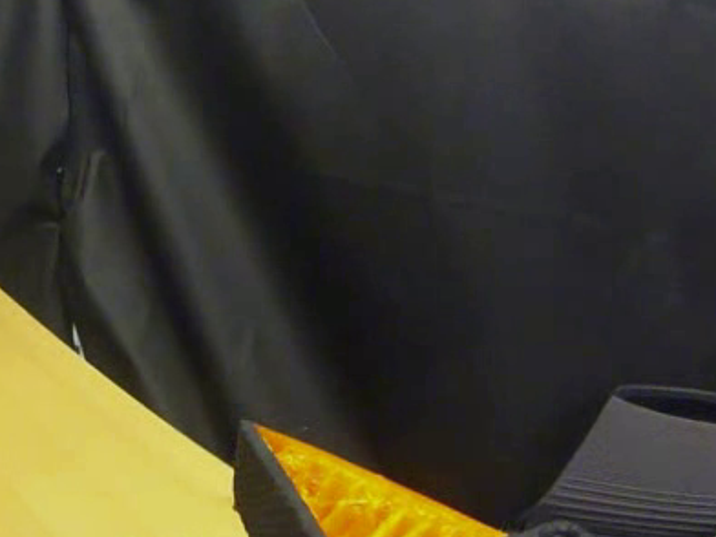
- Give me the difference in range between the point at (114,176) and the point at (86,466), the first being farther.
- 0.502 m.
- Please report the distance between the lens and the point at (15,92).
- 0.991 m.
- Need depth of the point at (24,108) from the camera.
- 0.999 m.
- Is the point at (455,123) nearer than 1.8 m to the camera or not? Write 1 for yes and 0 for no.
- 1
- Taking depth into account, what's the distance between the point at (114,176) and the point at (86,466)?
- 0.722 m.
